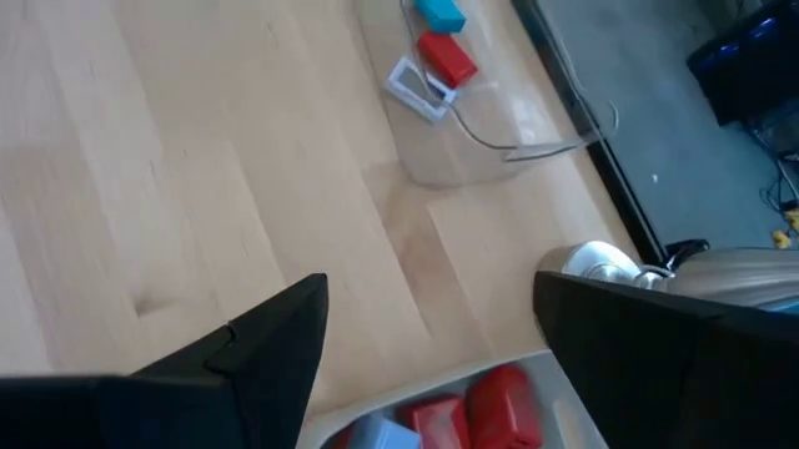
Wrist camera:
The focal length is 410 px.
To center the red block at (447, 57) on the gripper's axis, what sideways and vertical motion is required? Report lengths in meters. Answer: It's 0.039 m to the right and 0.067 m up.
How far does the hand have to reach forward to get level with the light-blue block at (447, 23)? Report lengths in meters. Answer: Roughly 0.353 m.
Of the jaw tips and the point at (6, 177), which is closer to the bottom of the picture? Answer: The jaw tips are nearer the bottom of the picture than the point at (6, 177).
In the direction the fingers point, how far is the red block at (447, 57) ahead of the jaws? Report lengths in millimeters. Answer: Something like 345 mm.
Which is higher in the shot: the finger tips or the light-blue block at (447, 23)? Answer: In the shot, the light-blue block at (447, 23) appears higher than the finger tips.
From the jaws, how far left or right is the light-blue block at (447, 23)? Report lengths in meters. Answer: Should be 0.039 m to the right.
